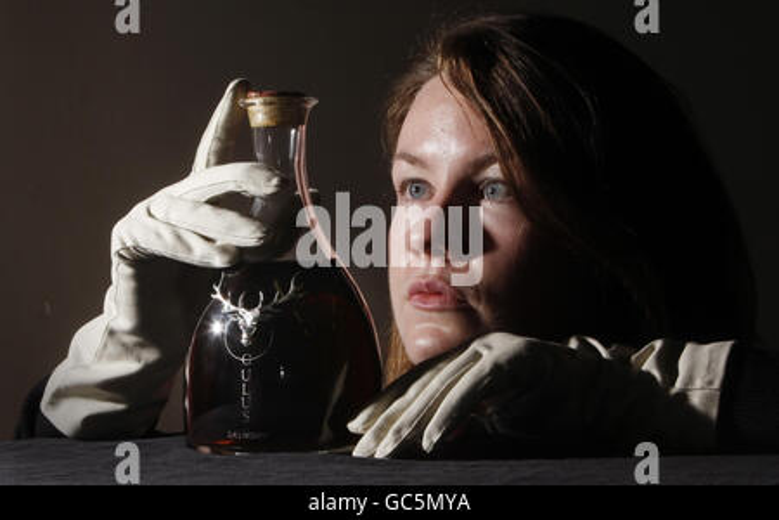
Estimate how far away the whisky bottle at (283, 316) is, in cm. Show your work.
Edges: (283, 91), (283, 451)
True size ~ 27.4 cm
Apparent size = 451 - 91 = 360 px
Focal length ~ 1830 px
Depth = focal length * true size / apparent size = 1830 * 27.4 / 360 = 139.3 cm
